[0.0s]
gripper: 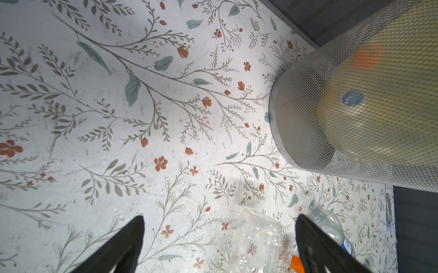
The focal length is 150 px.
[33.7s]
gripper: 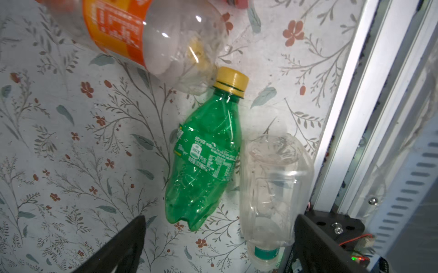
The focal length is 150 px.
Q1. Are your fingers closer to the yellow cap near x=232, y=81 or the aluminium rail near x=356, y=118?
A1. The yellow cap.

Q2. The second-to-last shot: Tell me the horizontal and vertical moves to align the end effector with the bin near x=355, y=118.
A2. 17.1 cm right and 2.0 cm up.

